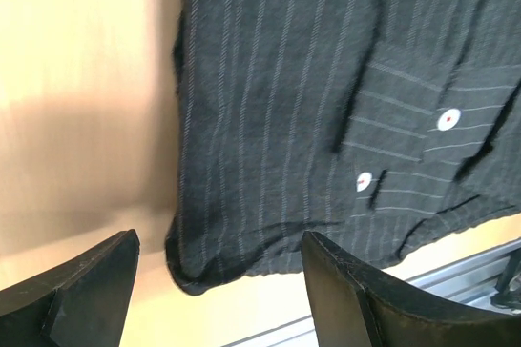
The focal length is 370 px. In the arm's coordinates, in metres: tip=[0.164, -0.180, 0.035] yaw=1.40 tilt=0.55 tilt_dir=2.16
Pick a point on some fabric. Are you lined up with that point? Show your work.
Fabric: at (324, 73)
Spot straight below the gripper: (209, 224)
Error right in the image ≈ 0.053 m
Error up in the image ≈ 0.057 m
Image right, in the arm's axes = (cos(yaw), sin(yaw)) = (cos(1.40), sin(1.40)) = (0.170, 0.985)
Image up, in the arm's axes = (-sin(yaw), cos(yaw)) = (-0.985, 0.170)
Move = error right × image right + error up × image up = 0.053 × (0.170, 0.985) + 0.057 × (-0.985, 0.170) = (-0.047, 0.062) m
New position = tip + move = (0.164, -0.180) + (-0.047, 0.062) = (0.117, -0.118) m
Length of the move = √((-0.047)² + 0.062²) = 0.078 m
Lined up (within 0.02 m)? 0.078 ≥ 0.02, so no
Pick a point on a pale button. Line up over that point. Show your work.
Pale button: at (450, 118)
Spot straight below the gripper: (209, 224)
Error right in the image ≈ 0.134 m
Error up in the image ≈ 0.028 m
Image right, in the arm's axes = (cos(yaw), sin(yaw)) = (cos(1.40), sin(1.40)) = (0.170, 0.985)
Image up, in the arm's axes = (-sin(yaw), cos(yaw)) = (-0.985, 0.170)
Move = error right × image right + error up × image up = 0.134 × (0.170, 0.985) + 0.028 × (-0.985, 0.170) = (-0.005, 0.137) m
New position = tip + move = (0.164, -0.180) + (-0.005, 0.137) = (0.159, -0.043) m
Length of the move = √((-0.005)² + 0.137²) = 0.137 m
Lined up before moving (within 0.02 m)? 0.137 ≥ 0.02, so no
